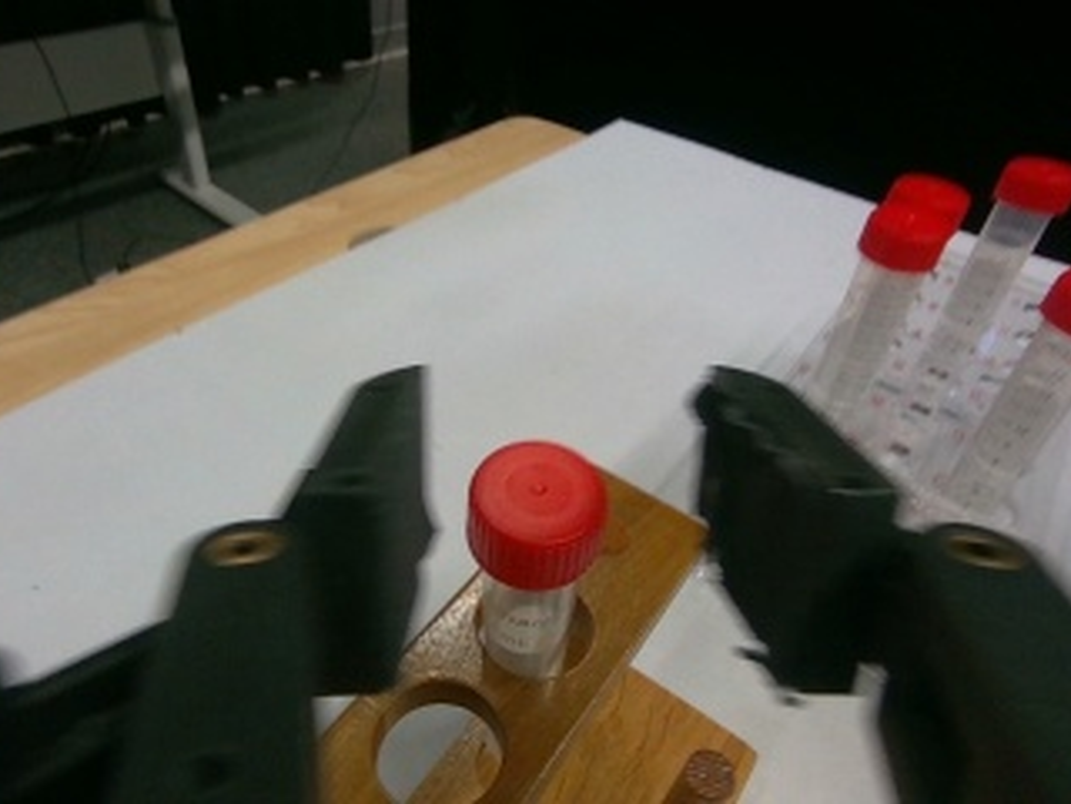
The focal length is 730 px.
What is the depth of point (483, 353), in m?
0.347
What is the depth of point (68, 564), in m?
0.246
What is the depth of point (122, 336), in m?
0.372
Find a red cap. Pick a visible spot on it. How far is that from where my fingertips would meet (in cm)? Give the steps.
Where the fingertips would meet: at (560, 451), depth: about 11.4 cm
Red cap: at (537, 487), depth: about 10.7 cm
Forward = object depth - fingertip depth = 10.7 - 11.4 = -0.7 cm
Right of the fingertips: about -0.4 cm
Down from the fingertips: about 0.5 cm
Distance = sqrt(forward^2 + right^2 + down^2) = sqrt((-0.7)^2 + (-0.4)^2 + 0.5^2) = 0.9 cm
